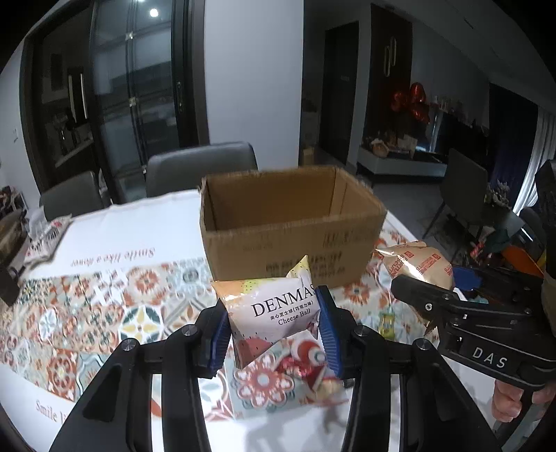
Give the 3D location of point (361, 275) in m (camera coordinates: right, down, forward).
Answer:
(0.145, 0.065, 0.335)

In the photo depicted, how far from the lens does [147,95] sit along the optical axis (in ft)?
3.161

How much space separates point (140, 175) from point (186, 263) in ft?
4.393

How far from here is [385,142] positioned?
2.117 metres

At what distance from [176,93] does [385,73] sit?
2.168 metres

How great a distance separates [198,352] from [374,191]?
246.2 centimetres

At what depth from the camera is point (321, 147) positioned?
3343 millimetres

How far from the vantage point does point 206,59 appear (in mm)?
866

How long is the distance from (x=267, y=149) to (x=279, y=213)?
3.611 feet

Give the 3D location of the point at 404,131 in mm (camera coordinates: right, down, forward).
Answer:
(1637, -1324, 2111)

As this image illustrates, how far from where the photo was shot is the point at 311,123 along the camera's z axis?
10.429 feet

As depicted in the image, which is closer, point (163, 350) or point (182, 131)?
point (163, 350)

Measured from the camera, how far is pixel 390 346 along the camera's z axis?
69 millimetres

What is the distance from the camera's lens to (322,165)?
2.722 meters

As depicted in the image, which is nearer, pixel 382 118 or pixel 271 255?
pixel 271 255

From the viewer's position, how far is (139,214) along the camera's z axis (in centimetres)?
51.6

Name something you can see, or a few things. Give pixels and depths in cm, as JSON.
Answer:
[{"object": "cardboard box", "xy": [292, 236], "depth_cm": 23.4}, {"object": "white cheese ball bag", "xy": [274, 313], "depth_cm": 9.9}, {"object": "worktop", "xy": [115, 226], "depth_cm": 47.4}]

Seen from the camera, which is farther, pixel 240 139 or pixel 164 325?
pixel 240 139
